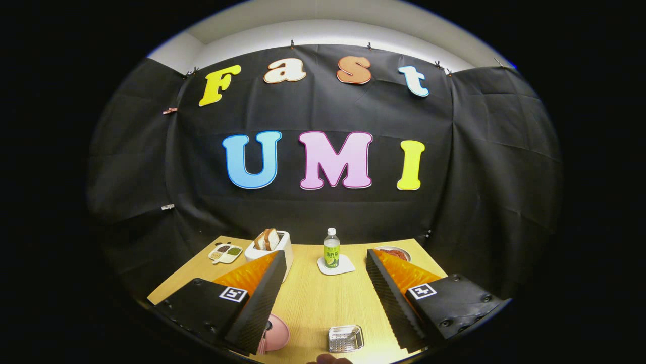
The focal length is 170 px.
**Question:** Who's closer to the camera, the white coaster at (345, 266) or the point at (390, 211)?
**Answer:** The white coaster at (345, 266), it seems.

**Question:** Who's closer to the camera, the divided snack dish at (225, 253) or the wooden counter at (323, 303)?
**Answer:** The wooden counter, it seems.

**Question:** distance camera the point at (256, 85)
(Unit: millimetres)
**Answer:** Close to 657 millimetres.

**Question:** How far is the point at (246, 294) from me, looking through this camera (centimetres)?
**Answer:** I'd estimate 6 centimetres.

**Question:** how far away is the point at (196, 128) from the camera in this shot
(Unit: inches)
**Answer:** I'd say 28 inches.

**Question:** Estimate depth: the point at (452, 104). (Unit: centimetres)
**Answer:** I'd say 70 centimetres.

